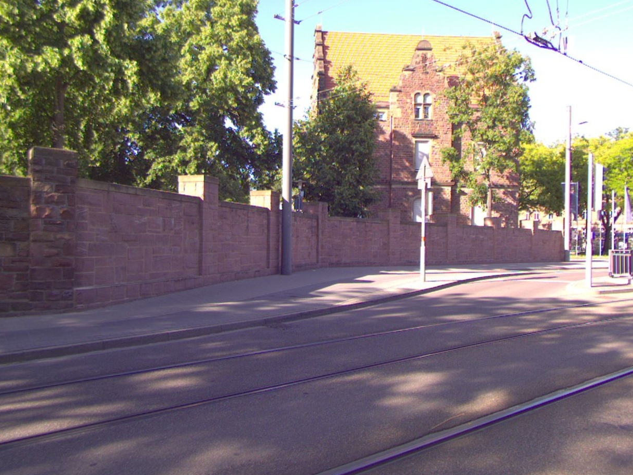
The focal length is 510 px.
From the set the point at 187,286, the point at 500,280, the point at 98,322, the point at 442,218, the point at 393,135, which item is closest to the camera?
the point at 98,322

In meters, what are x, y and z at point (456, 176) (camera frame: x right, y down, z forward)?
(11.04, -4.65, 41.13)

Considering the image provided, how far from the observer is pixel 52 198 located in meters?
8.66

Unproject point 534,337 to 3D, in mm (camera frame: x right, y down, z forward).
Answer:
(3349, 1472, 8037)

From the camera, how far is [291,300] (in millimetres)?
10824

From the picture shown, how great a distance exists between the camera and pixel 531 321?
31.6ft

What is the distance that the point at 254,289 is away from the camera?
12.2m

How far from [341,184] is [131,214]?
1539 cm

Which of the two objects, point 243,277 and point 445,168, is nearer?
point 243,277

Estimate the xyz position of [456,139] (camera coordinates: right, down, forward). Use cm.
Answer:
(1210, -816, 4493)

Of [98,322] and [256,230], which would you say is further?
[256,230]

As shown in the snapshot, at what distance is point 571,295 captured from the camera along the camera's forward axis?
45.8ft

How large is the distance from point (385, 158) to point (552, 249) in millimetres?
14886

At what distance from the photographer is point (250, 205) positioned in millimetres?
15603

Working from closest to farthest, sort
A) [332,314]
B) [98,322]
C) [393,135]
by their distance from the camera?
1. [98,322]
2. [332,314]
3. [393,135]

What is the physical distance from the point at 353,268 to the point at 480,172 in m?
22.8

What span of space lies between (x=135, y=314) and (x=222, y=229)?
18.5 ft

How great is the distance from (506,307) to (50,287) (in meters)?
9.25

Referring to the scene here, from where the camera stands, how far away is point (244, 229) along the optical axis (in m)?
15.2

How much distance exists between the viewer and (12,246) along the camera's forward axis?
838 cm

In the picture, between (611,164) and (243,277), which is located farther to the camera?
(611,164)

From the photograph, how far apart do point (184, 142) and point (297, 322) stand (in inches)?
995

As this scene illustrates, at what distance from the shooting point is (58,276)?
8.75 metres
